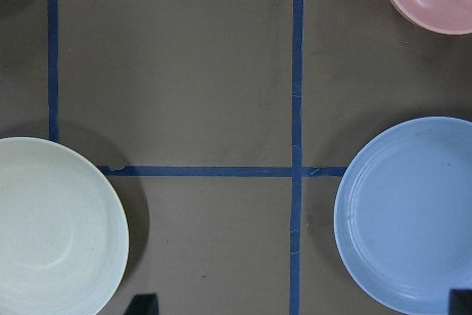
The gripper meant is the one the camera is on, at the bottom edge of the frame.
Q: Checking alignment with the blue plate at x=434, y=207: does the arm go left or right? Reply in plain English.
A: The side of the gripper that the blue plate at x=434, y=207 is on is the right.
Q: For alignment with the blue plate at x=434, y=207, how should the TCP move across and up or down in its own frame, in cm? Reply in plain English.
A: Aligning the claw with the blue plate at x=434, y=207 in the end effector's frame takes 15.8 centimeters to the right and 5.2 centimeters down.
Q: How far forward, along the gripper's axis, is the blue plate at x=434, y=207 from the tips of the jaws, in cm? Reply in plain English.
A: The approach depth from the fingertips to the blue plate at x=434, y=207 is about 32.2 centimeters.
